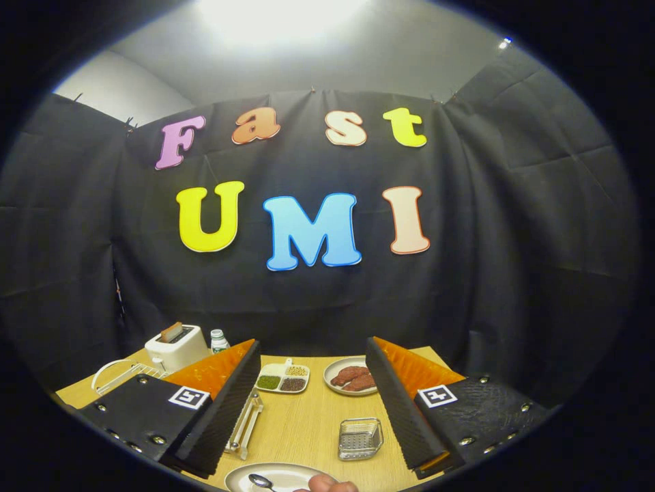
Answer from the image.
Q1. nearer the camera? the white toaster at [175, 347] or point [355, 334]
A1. white toaster at [175, 347]

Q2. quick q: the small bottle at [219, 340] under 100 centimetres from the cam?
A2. Yes.

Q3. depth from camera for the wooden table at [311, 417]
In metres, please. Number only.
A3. 0.379

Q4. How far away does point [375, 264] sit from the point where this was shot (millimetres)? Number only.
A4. 831

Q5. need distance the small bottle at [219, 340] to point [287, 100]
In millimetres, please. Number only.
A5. 1138

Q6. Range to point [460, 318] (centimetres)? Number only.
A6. 80.6

